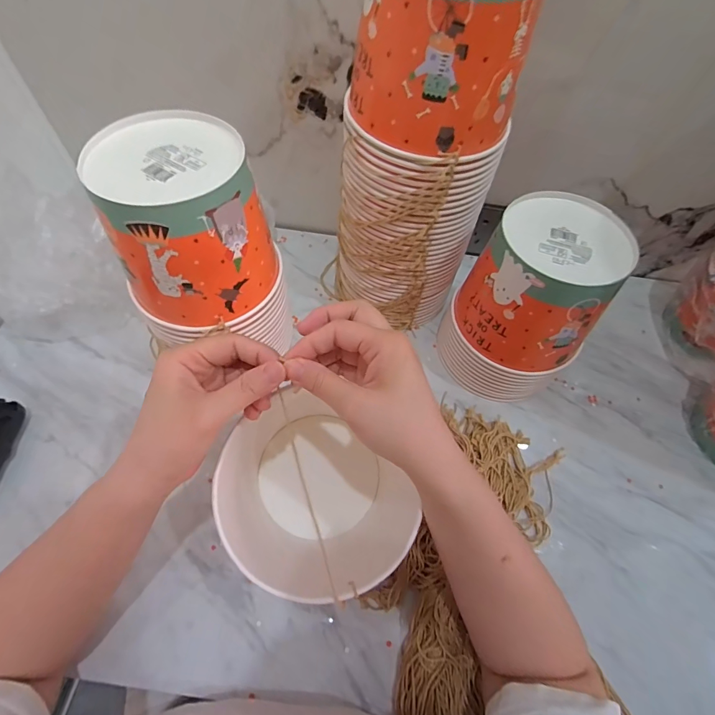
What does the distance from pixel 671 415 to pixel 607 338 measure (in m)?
0.13

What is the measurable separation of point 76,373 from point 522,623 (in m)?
0.56

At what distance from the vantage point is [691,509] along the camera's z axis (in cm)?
46.3

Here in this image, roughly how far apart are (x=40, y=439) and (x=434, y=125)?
53.6cm

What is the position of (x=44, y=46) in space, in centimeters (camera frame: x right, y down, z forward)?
(-36.0, -35.8, 45.9)

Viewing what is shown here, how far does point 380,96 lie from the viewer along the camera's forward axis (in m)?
0.34

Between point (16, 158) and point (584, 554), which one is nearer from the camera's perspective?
point (584, 554)

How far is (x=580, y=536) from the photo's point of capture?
1.477ft

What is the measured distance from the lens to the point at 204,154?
346 mm

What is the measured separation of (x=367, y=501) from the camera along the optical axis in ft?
1.43

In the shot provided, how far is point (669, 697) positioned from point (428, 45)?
1.974 ft

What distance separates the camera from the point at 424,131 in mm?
337

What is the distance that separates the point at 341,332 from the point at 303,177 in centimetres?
39.8

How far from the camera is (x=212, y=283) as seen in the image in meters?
0.36

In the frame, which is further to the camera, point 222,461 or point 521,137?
point 521,137

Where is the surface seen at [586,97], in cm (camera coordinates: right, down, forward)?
(25.6, -29.0, 44.5)

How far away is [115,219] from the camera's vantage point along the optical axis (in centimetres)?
31.0

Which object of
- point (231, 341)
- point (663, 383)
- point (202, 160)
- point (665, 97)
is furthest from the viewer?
point (663, 383)

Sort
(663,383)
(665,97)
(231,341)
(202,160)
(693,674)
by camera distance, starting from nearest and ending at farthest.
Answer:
1. (231,341)
2. (202,160)
3. (693,674)
4. (665,97)
5. (663,383)

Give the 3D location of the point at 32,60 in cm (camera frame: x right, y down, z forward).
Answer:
(-37.9, -34.7, 46.6)

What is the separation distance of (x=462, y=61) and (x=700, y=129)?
0.36 metres

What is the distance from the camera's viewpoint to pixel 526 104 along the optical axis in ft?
1.51

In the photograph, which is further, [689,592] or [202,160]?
[689,592]
